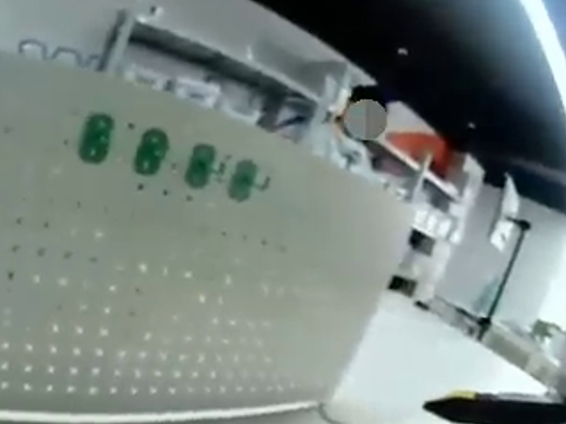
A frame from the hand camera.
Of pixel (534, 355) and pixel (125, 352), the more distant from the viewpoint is pixel (534, 355).
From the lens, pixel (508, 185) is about 1.86m away.
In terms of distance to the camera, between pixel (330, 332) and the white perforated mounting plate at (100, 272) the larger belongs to pixel (330, 332).
